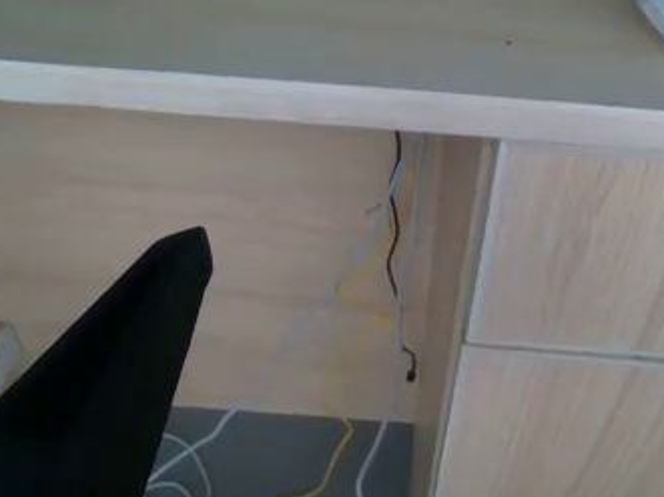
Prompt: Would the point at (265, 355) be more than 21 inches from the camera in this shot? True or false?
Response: true

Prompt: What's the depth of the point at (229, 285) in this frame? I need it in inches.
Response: 39.2 inches

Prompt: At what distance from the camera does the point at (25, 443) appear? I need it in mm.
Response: 80 millimetres

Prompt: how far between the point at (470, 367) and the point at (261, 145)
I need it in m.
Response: 0.529 metres

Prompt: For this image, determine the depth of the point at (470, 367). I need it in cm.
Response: 35.9 centimetres

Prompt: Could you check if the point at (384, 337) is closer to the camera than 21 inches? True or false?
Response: false

